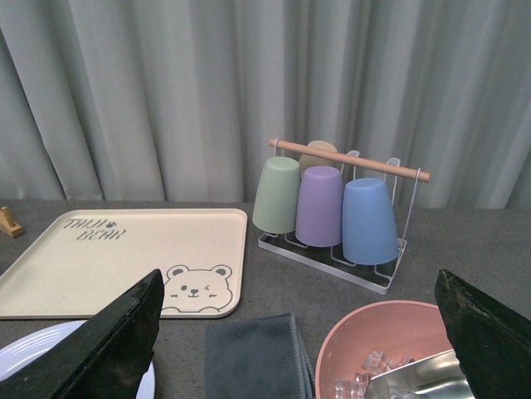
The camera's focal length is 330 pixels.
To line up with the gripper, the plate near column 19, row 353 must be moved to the right in this image.
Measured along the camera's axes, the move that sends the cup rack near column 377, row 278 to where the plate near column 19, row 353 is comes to 45.9 centimeters left, 6.2 centimeters down and 12.2 centimeters back.
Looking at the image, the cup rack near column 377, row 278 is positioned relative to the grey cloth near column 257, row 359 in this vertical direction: up.
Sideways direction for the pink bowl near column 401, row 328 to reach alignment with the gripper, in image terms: left.
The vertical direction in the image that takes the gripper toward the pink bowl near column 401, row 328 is down.
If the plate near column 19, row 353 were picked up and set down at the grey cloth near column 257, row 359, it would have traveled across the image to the right.
